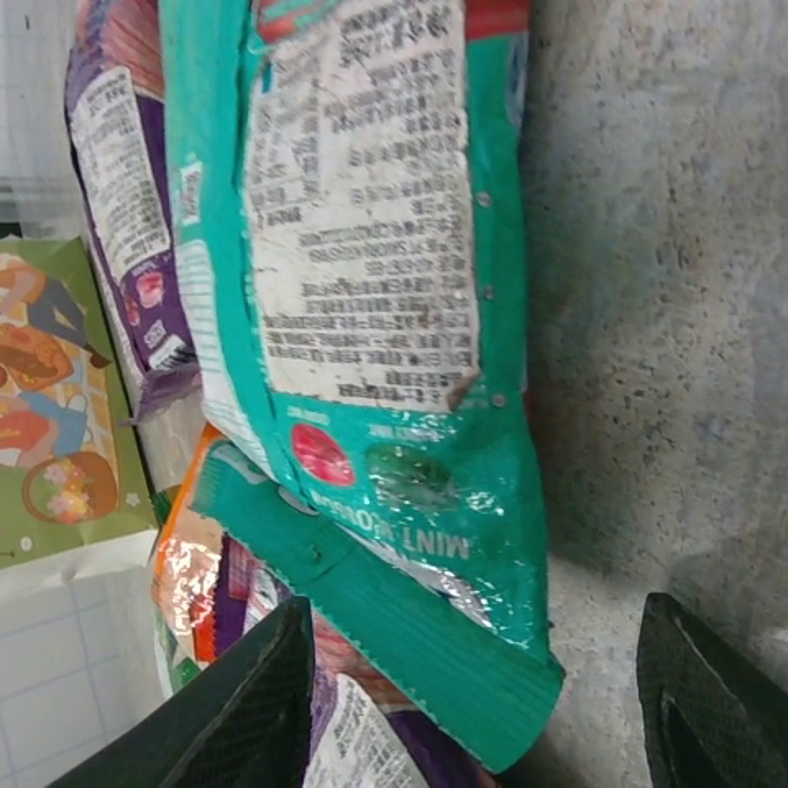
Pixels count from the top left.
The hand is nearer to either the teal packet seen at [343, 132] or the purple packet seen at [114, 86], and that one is the teal packet.
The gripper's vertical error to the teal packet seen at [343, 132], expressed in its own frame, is 0.067 m up.
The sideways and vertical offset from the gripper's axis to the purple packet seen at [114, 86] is 0.112 m left and 0.073 m up.
